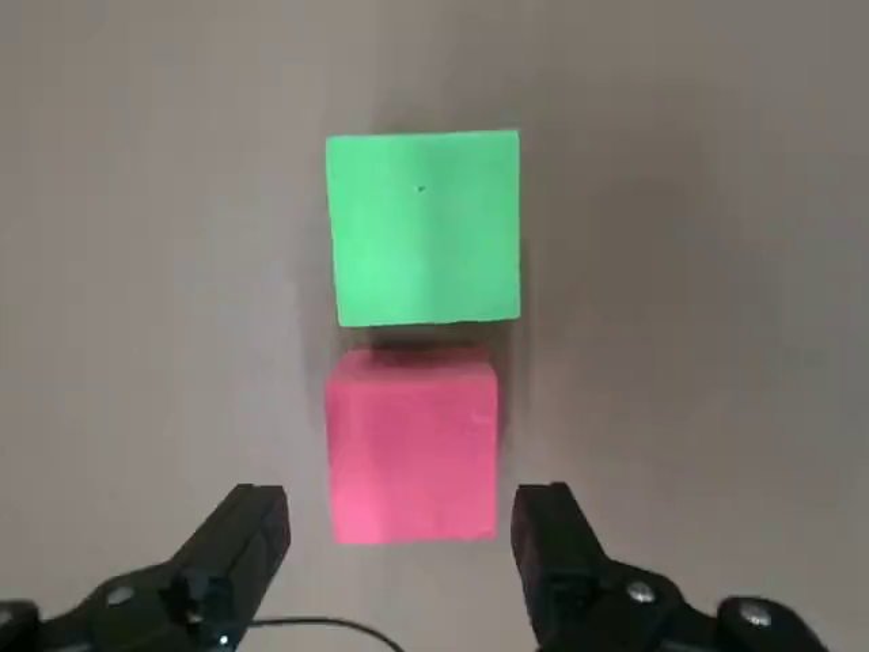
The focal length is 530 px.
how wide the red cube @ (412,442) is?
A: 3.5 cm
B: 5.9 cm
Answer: B
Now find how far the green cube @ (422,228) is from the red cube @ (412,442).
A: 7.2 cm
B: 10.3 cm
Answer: A
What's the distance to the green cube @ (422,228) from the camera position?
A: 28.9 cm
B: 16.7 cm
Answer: B
